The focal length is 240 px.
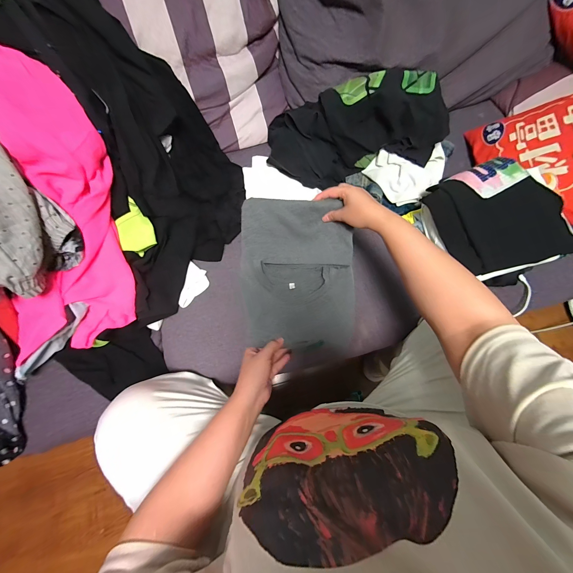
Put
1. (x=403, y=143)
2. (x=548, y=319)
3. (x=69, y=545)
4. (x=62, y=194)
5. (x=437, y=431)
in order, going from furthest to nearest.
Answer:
1. (x=548, y=319)
2. (x=69, y=545)
3. (x=403, y=143)
4. (x=62, y=194)
5. (x=437, y=431)

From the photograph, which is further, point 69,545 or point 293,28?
point 69,545

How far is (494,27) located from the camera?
25.30 inches

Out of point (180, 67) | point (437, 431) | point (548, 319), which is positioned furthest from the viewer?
point (548, 319)

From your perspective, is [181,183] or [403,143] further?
[403,143]

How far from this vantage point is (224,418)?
361 millimetres

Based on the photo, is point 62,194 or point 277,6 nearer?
point 62,194

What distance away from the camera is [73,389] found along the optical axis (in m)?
0.52

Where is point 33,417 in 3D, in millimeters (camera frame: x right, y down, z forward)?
(-523, 270, 497)

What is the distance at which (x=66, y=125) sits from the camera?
17.24 inches

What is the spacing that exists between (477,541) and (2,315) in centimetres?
78.5

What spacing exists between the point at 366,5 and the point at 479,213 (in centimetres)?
53.3

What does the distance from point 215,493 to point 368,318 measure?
453 mm

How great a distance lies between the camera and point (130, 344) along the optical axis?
562mm

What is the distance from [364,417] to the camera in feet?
1.14

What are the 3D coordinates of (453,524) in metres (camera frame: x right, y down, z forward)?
(0.129, 0.185, 0.187)

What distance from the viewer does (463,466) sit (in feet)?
0.71

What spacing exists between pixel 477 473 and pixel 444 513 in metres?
0.04

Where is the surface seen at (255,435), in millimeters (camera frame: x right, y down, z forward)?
(-57, 272, 439)

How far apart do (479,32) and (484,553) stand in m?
1.06

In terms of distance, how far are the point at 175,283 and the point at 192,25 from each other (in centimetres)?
58.7

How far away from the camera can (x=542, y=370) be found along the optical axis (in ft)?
0.78

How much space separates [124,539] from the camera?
274 millimetres
